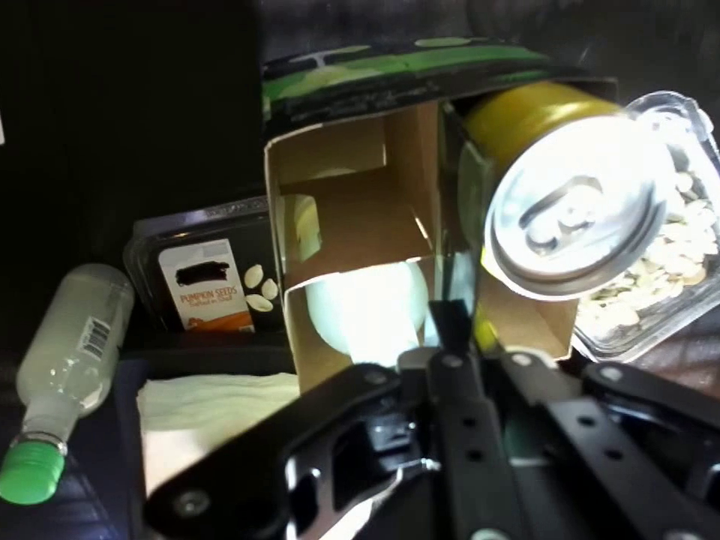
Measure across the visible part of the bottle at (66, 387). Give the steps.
Real span ≈ 4.7 cm
Opposite edges: (20, 365), (100, 403)
Apparent span = sqrt((100 - 20)^2 + (403 - 365)^2) = 89 px
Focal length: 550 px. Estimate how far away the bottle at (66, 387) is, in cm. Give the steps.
Distance = focal length * real span / apparent span = 550 * 4.7 / 89 = 29.0 cm
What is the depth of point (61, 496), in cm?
50.4
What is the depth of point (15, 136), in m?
0.330
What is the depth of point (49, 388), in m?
0.298
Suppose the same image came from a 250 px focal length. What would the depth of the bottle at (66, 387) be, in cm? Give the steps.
Distance = focal length * real span / apparent span = 250 * 4.7 / 89 = 13.2 cm
